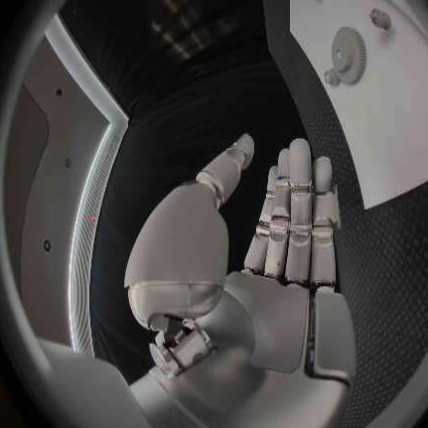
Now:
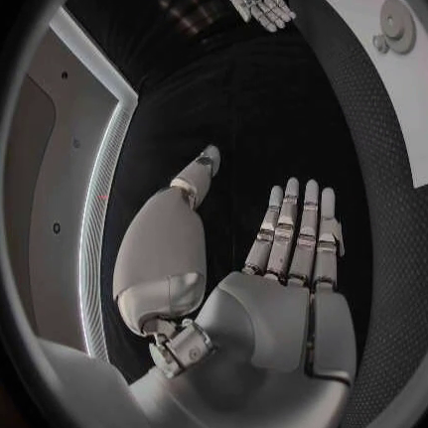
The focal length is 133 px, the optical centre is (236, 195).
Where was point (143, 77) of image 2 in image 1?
[134, 101]
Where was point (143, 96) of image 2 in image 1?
[133, 120]
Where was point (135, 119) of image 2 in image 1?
[125, 143]
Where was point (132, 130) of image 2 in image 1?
[122, 154]
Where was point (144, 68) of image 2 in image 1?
[136, 90]
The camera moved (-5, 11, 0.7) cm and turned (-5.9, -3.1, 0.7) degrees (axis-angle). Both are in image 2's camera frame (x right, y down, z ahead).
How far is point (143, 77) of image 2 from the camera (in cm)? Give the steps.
In image 1: (134, 101)
Lens distortion: too large to triangulate
Estimated depth ≈ 110.0 cm
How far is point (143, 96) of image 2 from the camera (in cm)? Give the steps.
In image 1: (133, 120)
Lens distortion: too large to triangulate
Estimated depth ≈ 119.8 cm
